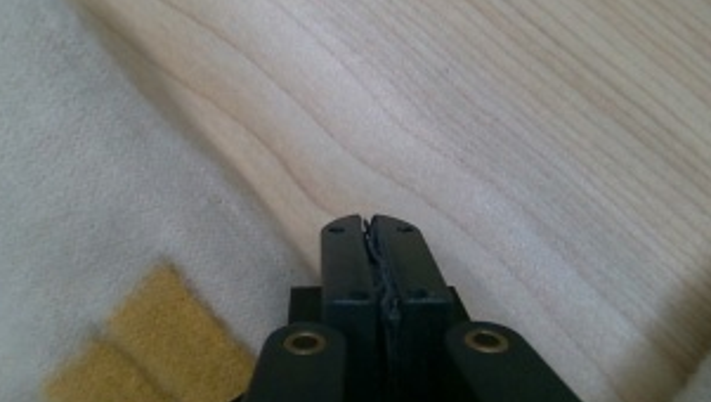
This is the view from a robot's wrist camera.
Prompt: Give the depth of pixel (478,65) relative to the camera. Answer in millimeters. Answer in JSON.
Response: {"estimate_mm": 129}

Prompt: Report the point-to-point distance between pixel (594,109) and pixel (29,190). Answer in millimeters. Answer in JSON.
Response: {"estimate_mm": 127}

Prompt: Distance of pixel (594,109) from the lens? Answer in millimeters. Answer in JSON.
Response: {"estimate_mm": 127}

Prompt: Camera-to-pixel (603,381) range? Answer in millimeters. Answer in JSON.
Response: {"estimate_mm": 111}

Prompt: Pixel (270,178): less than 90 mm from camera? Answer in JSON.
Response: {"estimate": false}

